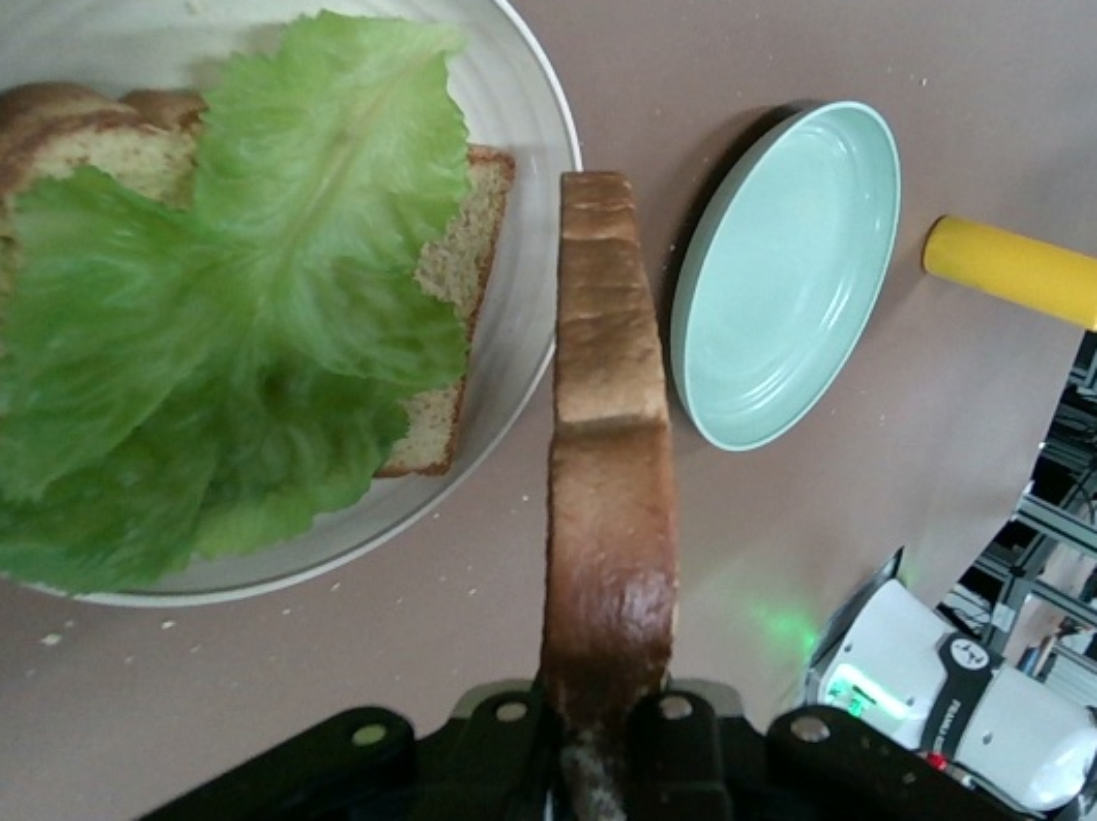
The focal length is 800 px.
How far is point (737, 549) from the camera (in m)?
0.580
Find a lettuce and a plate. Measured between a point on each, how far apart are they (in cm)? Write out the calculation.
Lettuce: at (210, 365), depth: about 20.2 cm
Plate: at (789, 251), depth: about 46.0 cm
Gap across the image: about 19.7 cm
Depth gap = 46.0 - 20.2 = 25.8 cm
Total distance = sqrt(gap across the image^2 + depth gap^2) = sqrt(19.7^2 + 25.8^2) = 32.5 cm
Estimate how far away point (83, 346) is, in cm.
17.8
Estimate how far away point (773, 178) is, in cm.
41.4
